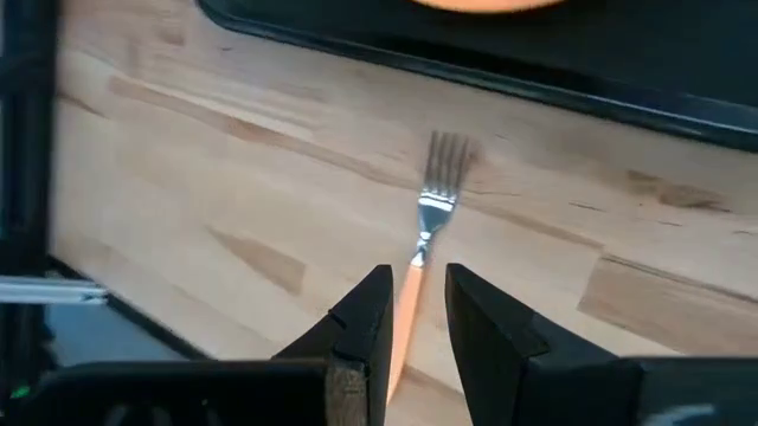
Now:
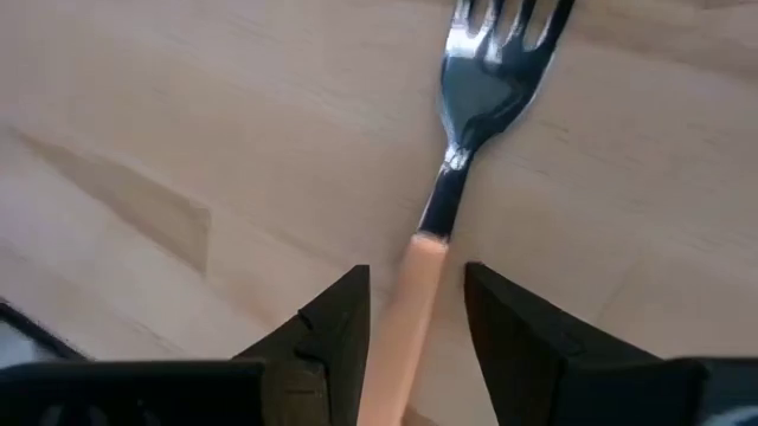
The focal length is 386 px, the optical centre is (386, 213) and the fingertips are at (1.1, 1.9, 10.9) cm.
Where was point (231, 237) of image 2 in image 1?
[315, 277]
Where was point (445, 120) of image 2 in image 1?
[421, 221]
